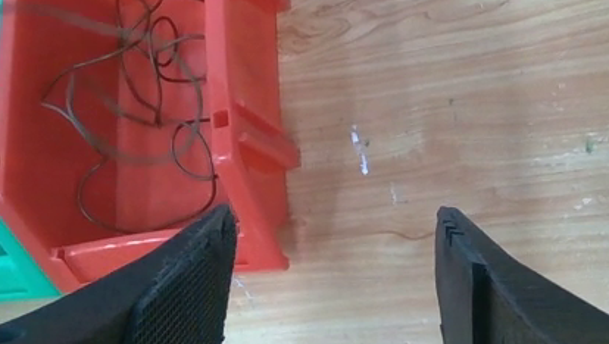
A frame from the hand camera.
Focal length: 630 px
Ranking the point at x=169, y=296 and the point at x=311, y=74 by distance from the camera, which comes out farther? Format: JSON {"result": "point at x=311, y=74"}
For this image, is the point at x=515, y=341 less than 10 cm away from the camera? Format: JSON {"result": true}
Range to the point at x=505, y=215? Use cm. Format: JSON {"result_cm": 28.0}
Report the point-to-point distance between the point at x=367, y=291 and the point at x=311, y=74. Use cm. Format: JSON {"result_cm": 11.6}
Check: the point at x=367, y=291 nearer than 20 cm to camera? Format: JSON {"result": false}
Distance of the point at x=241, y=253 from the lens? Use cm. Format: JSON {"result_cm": 28.5}
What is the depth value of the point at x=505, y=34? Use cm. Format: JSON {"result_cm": 29.6}
